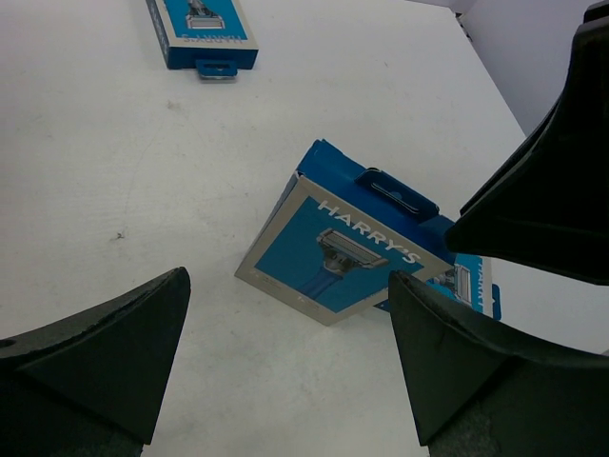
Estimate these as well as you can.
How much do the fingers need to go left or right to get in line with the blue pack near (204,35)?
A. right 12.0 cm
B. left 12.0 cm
B
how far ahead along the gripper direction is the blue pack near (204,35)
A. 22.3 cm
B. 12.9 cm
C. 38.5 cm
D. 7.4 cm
C
